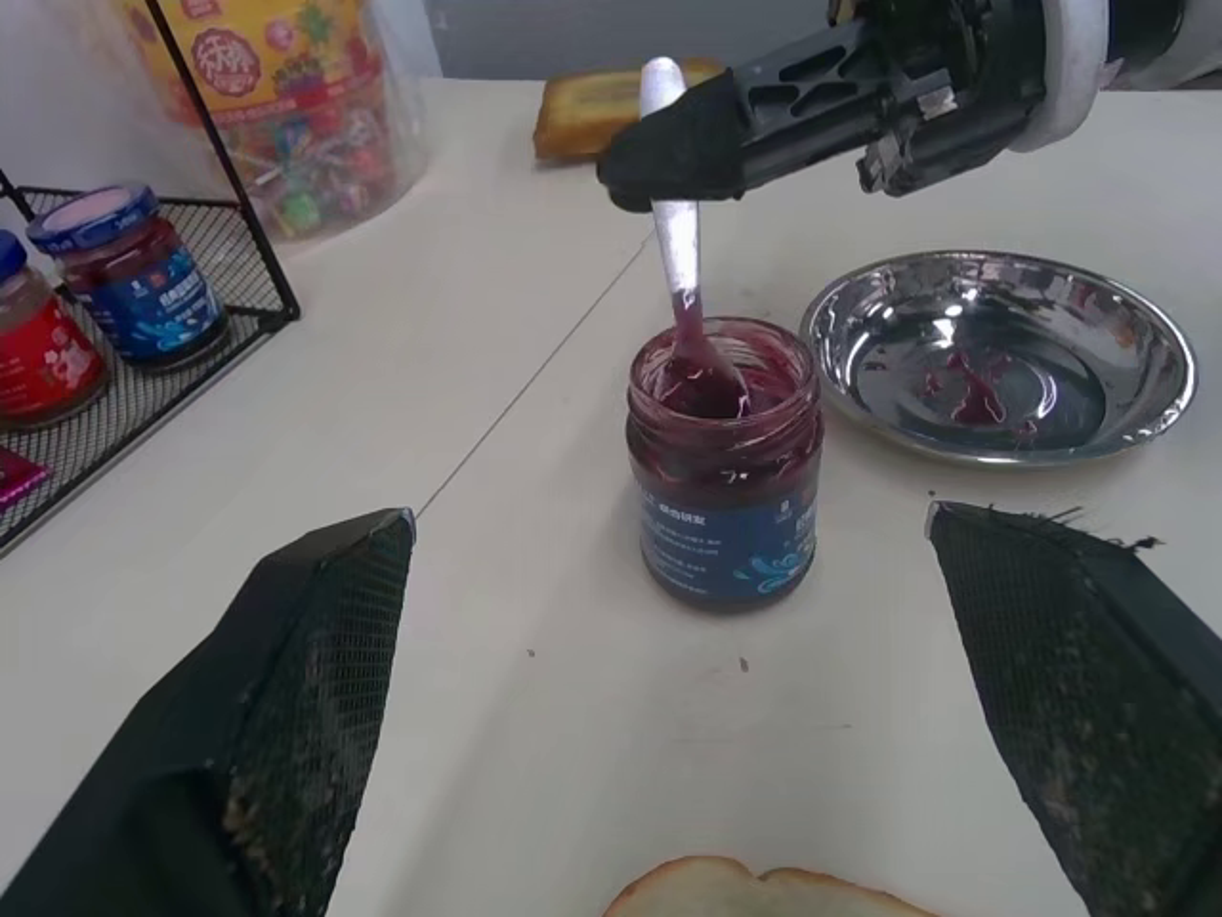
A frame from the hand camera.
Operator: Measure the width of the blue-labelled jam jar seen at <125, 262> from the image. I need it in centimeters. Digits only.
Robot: 5.5
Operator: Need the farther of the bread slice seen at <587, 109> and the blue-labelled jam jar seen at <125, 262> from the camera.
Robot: bread slice
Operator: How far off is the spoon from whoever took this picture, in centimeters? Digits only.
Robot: 21.9
